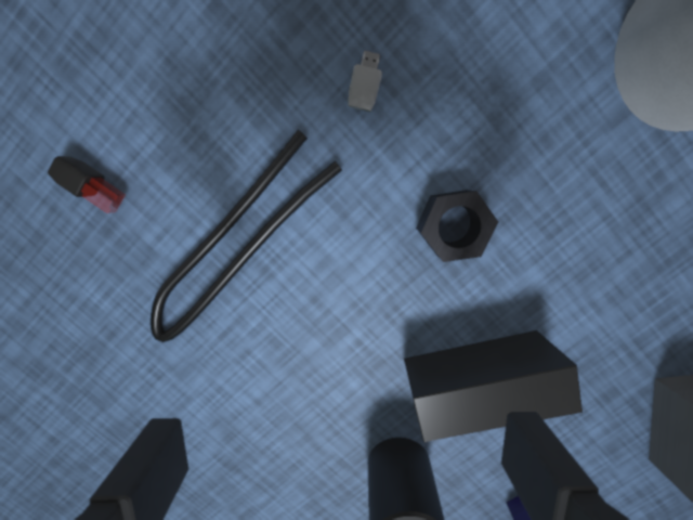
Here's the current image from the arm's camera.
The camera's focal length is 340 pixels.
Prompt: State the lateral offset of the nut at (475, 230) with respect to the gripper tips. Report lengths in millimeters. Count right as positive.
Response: 66

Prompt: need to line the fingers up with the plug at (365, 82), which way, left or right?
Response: right

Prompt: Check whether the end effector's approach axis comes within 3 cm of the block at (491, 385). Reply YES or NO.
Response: NO

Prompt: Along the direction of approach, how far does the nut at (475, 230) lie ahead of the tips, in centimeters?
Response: 7.6

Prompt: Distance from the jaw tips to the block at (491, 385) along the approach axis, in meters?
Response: 0.047

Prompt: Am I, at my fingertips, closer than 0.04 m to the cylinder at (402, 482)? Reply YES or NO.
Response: NO

